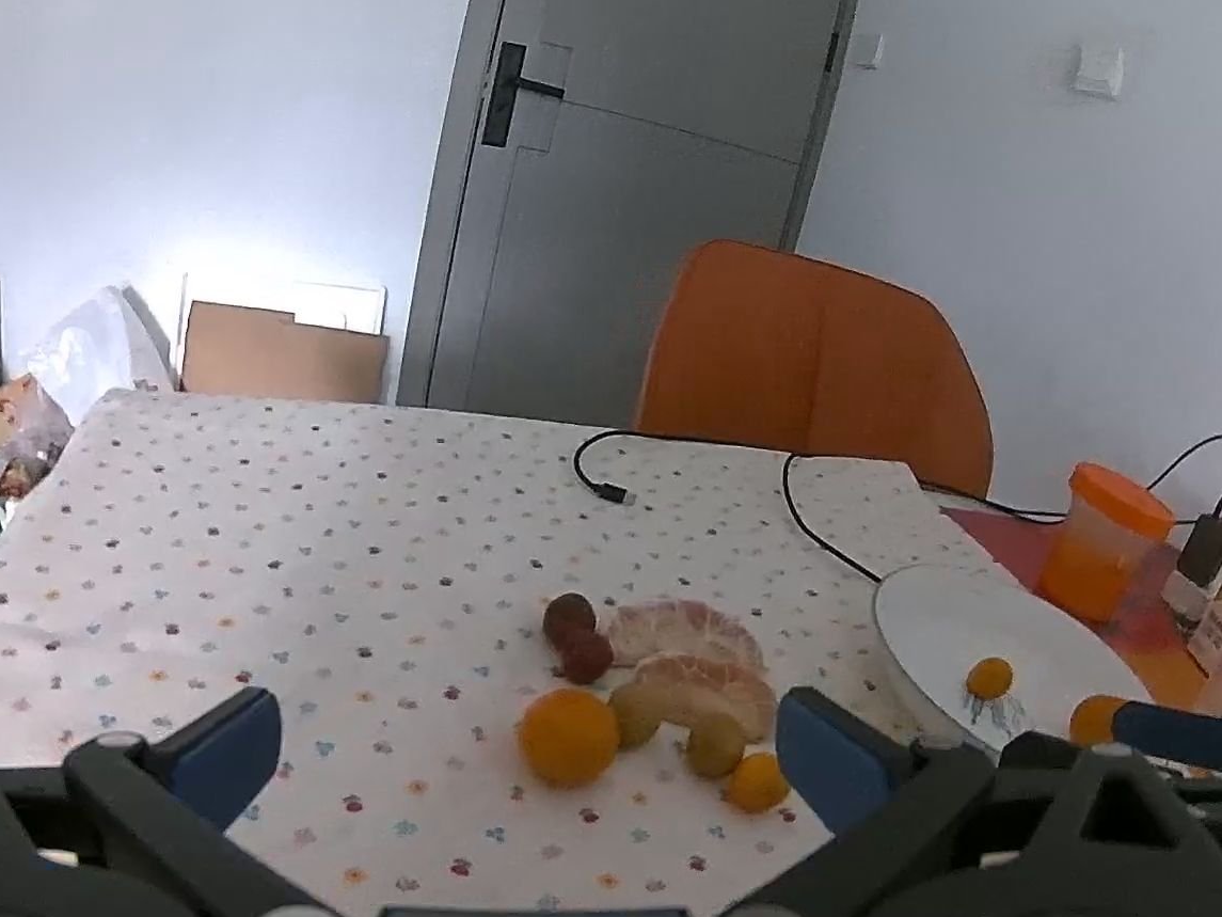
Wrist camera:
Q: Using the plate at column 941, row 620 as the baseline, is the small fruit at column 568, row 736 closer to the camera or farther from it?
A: closer
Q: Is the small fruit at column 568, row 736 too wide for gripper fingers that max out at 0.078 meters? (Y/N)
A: N
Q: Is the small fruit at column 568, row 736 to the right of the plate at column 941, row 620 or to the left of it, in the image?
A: left
